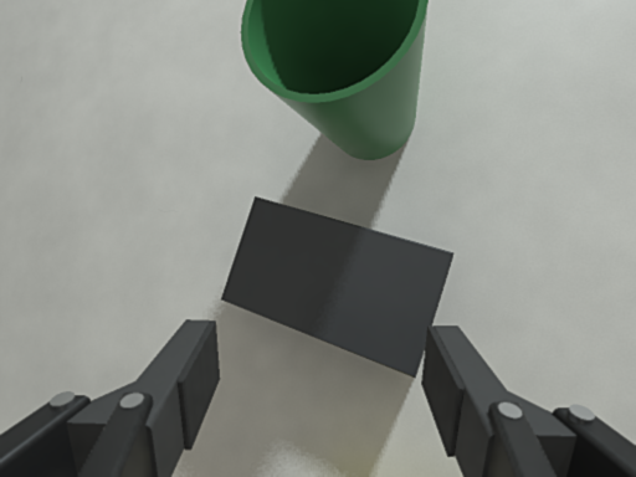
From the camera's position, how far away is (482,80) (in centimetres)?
20.8

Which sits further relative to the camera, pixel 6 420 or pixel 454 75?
pixel 6 420

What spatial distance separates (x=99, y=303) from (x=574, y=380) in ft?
0.926

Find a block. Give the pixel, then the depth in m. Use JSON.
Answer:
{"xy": [339, 282], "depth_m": 0.185}

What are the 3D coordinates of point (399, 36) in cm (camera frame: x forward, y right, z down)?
(17.7, 3.7, -9.2)

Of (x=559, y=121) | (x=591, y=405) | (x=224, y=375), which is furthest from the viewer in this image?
(x=224, y=375)

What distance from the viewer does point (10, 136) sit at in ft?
1.048

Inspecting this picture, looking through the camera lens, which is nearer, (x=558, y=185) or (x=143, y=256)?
(x=558, y=185)

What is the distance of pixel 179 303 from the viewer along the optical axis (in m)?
0.247

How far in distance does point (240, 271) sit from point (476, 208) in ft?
0.415

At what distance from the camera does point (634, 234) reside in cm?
17.8

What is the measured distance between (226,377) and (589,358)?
18.8 centimetres

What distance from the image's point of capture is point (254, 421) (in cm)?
22.1

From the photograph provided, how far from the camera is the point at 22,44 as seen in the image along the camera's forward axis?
0.331 metres

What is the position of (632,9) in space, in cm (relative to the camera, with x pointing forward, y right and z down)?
(19.1, 15.5, -11.3)

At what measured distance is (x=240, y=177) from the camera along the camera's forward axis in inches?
9.71

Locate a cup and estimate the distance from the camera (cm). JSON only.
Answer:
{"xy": [340, 60], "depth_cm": 20.3}

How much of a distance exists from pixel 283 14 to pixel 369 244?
10.6 cm

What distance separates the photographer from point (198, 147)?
0.260m
